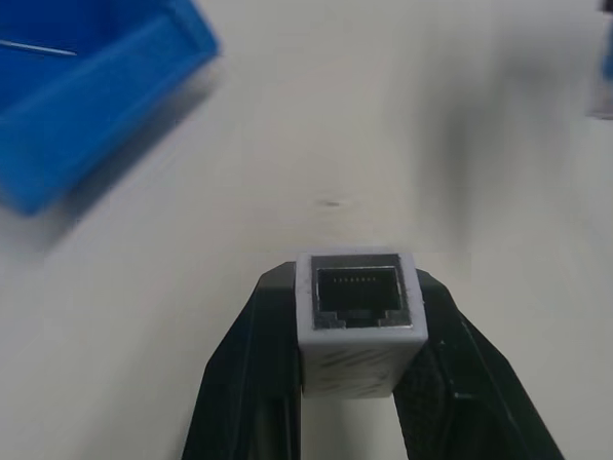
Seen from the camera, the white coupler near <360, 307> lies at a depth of 70 mm.
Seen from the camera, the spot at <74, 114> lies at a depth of 143 mm.
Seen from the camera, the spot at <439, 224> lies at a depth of 169 mm.
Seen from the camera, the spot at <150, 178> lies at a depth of 174 mm.
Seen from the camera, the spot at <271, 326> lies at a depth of 68 mm.
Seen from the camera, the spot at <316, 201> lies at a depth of 172 mm.
